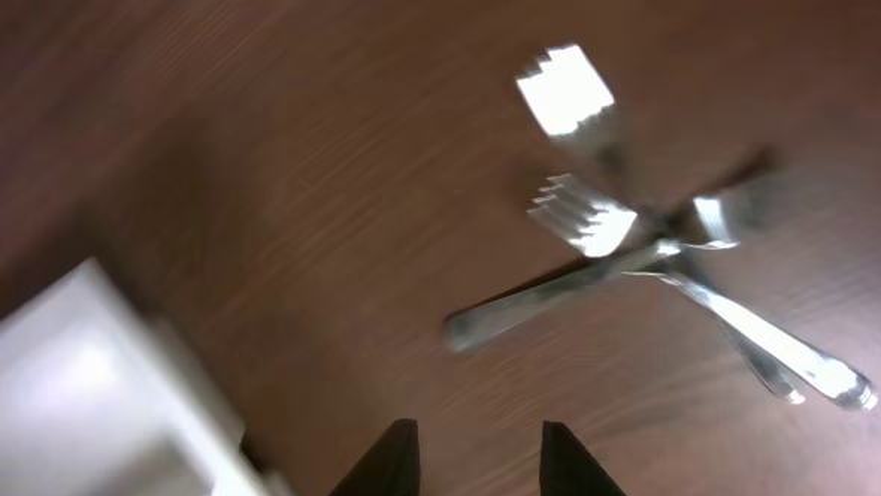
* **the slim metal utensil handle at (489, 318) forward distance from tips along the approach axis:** 5.6 inches.
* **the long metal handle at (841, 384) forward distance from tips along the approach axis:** 4.8 inches.
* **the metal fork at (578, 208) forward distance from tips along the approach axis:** 6.1 inches.
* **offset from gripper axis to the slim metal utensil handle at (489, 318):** Right 0.3 inches; down 2.2 inches.
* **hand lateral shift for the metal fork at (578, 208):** Right 2.0 inches.
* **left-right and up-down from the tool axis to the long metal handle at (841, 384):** Right 7.2 inches; down 3.2 inches.
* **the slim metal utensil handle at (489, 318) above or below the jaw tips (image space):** Above.
